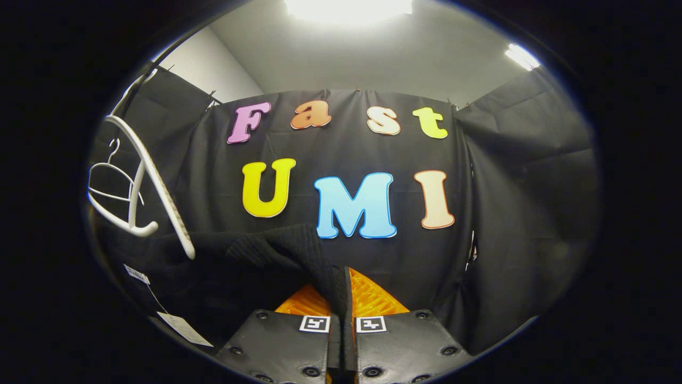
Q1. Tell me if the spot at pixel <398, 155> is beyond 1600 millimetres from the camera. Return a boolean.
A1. False

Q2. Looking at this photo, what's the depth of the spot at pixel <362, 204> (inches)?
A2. 27

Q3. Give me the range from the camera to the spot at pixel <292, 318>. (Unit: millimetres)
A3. 62

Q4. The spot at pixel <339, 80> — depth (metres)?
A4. 2.05

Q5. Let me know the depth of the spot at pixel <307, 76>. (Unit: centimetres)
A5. 194

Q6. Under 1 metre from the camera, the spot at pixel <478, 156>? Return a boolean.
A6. True

